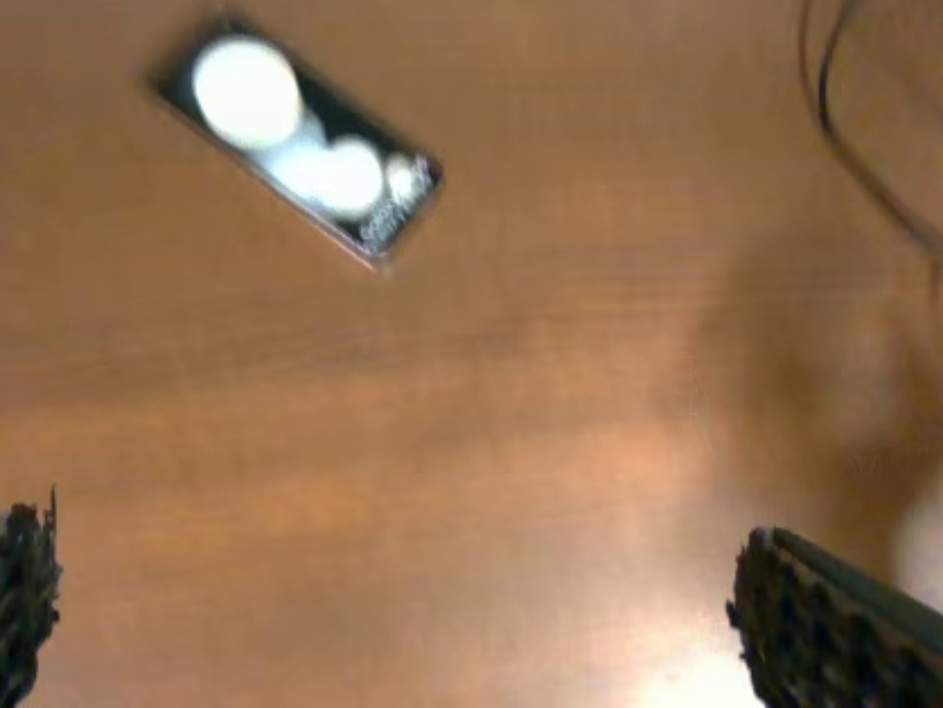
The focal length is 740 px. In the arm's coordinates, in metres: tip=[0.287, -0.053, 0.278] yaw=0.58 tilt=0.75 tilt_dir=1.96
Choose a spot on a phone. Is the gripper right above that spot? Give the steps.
Phone: at (355, 177)
Spot straight below the gripper: (305, 525)
Gap right in the picture ≈ 0.018 m
Gap up in the picture ≈ 0.192 m
Picture right, in the arm's axes = (cos(yaw), sin(yaw)) = (cos(0.58), sin(0.58)) = (0.836, 0.548)
Picture up, in the arm's axes = (-sin(yaw), cos(yaw)) = (-0.548, 0.836)
Move = gap right × picture right + gap up × picture up = 0.018 × (0.836, 0.548) + 0.192 × (-0.548, 0.836) = (-0.090, 0.170) m
Target = tip + move = (0.287, -0.053) + (-0.090, 0.170) = (0.197, 0.117) m
Length of the move = √((-0.090)² + 0.170²) = 0.192 m
Lined up (within 0.02 m)? 0.192 ≥ 0.02, so no
